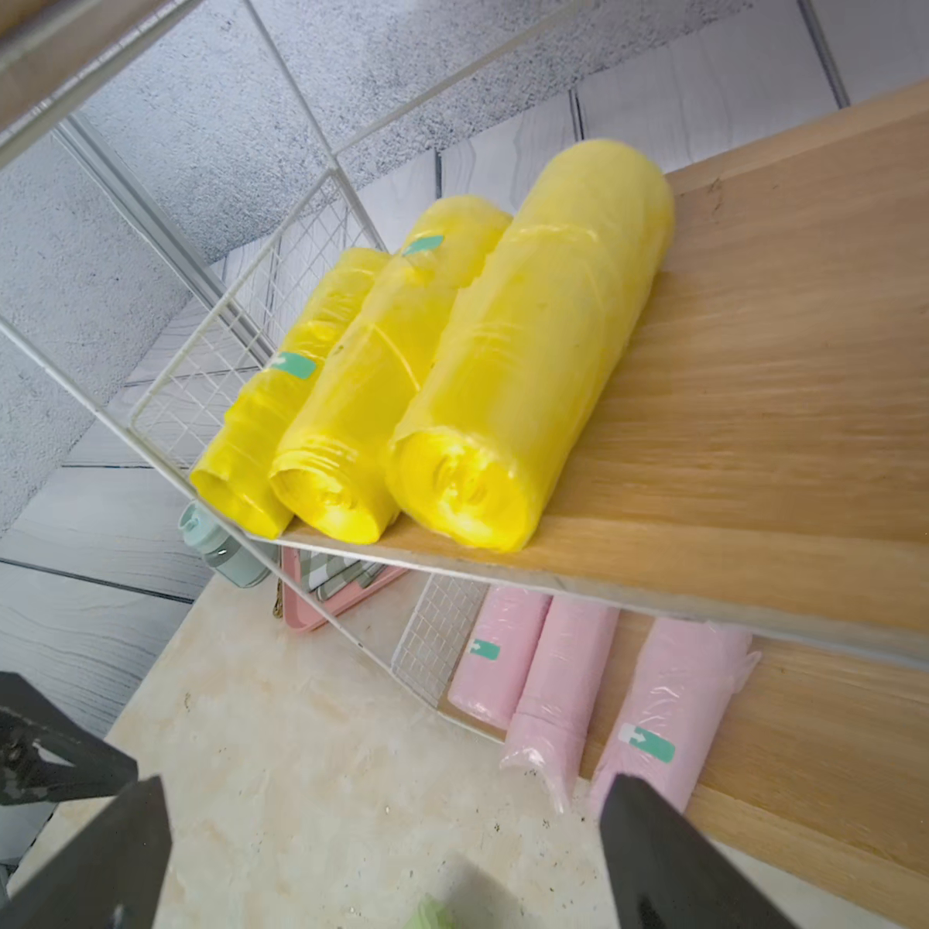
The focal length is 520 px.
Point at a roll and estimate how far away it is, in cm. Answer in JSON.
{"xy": [541, 327], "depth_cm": 13.7}
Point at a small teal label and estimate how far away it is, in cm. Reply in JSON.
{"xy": [288, 362], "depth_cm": 22.5}
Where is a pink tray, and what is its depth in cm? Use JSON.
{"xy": [299, 624], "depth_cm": 55.7}
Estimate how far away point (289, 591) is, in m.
0.596
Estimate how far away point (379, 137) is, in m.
0.457
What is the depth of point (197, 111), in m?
0.523
